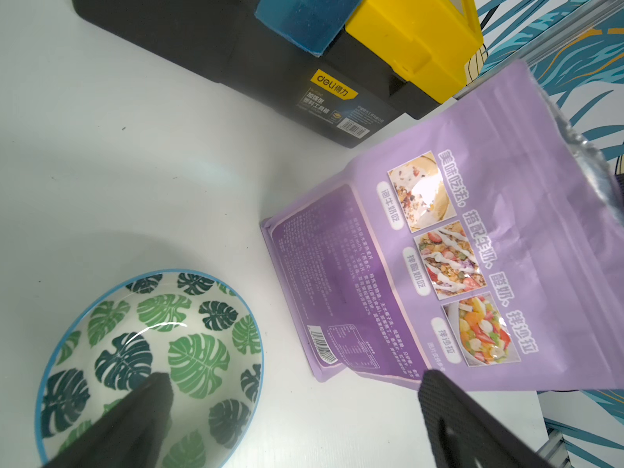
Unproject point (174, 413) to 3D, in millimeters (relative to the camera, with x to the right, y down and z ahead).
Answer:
(-101, 122, 184)

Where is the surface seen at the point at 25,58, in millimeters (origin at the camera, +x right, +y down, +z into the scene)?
(-225, -129, 188)

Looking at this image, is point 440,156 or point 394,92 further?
point 394,92

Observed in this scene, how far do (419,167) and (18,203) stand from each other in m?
0.27

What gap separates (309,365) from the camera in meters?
0.27

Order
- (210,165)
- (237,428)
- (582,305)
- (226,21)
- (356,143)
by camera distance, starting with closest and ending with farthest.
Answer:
(582,305)
(237,428)
(226,21)
(210,165)
(356,143)

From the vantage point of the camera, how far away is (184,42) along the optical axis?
23.4cm

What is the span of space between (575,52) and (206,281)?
82.1 centimetres

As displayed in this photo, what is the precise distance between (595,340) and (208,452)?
22.6 cm

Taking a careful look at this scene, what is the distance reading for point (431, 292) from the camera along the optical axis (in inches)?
6.89

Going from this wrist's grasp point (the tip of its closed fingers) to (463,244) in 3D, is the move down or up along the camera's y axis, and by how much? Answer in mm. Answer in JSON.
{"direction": "up", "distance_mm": 44}

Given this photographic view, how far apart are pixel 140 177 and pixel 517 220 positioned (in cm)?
27.3

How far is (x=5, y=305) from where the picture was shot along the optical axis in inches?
6.03

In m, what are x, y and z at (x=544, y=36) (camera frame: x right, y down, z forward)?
(0.491, -0.394, 0.588)

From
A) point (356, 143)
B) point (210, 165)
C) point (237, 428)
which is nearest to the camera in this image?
point (237, 428)

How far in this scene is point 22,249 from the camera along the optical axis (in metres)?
0.16

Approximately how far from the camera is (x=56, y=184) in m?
0.18

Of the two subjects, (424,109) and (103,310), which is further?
(424,109)

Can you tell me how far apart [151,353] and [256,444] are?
0.12m

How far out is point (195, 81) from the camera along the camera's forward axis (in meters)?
0.27

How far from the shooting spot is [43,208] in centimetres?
17.5

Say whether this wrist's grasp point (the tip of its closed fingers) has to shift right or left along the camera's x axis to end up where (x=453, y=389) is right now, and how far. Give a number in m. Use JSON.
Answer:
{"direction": "right", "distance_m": 0.050}

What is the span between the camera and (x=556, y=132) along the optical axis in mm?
139

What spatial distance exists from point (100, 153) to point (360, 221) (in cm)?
21.6

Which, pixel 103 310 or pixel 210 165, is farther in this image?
pixel 210 165

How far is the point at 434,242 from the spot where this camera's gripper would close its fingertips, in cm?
12.1

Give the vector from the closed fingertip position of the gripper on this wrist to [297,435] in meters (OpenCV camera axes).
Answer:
(-0.008, 0.128, 0.152)
